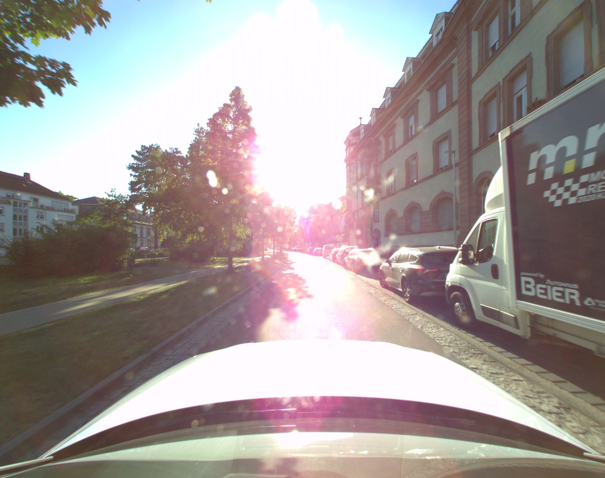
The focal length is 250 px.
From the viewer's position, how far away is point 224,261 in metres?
24.0

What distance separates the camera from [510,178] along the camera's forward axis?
3.08 meters

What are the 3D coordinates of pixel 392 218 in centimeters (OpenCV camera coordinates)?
(952, -213, 2609)

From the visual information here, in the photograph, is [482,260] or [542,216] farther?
[482,260]

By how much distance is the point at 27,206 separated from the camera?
1902 inches

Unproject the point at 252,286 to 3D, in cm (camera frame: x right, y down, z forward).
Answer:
(-194, 180, 968)

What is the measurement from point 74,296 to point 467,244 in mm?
10253

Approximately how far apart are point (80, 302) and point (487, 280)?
9045mm

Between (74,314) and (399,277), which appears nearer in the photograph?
(74,314)

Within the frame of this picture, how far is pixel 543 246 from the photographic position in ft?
8.83

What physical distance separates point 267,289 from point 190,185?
19.4ft

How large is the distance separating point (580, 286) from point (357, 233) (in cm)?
3223

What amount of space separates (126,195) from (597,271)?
67.7 meters

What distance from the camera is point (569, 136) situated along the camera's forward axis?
7.79 ft

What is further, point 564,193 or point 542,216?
point 542,216

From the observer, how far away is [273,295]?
7.98 metres

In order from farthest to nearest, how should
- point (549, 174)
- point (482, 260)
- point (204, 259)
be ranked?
point (204, 259), point (482, 260), point (549, 174)

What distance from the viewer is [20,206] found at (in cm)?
4854

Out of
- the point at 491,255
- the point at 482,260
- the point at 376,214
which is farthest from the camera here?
the point at 376,214

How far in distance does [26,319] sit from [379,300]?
7976 mm

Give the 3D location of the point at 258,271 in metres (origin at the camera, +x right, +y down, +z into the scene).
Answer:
(-2.54, 1.87, 14.51)

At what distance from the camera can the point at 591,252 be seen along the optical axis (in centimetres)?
221

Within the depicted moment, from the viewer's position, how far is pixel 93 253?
1202cm
